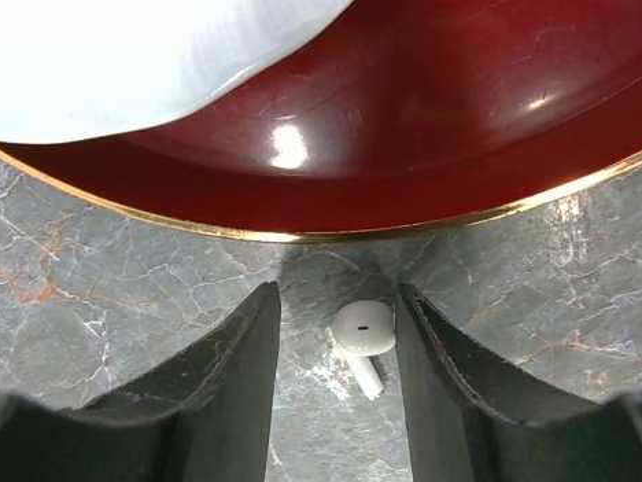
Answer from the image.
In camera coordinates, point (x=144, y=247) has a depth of 166 mm.
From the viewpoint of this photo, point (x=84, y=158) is 140 mm away.
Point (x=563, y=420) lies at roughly 41 mm from the camera.
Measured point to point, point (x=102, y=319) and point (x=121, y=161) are 60 mm apart.
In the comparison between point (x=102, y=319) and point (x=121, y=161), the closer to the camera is point (x=121, y=161).
